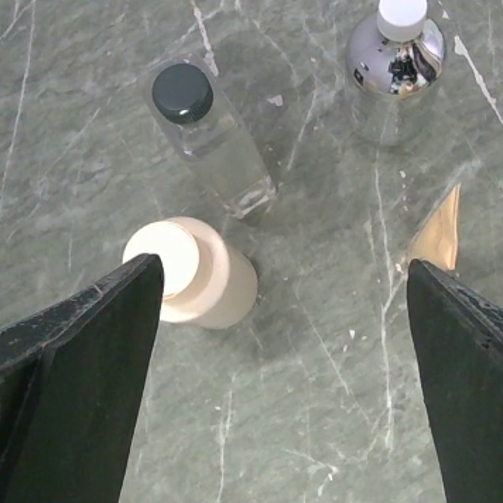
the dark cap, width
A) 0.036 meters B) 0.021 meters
A
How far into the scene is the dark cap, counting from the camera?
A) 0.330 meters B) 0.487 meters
A
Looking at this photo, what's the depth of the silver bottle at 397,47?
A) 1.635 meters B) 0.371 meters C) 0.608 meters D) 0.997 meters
B
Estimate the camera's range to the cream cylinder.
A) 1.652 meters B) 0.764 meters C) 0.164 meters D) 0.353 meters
D
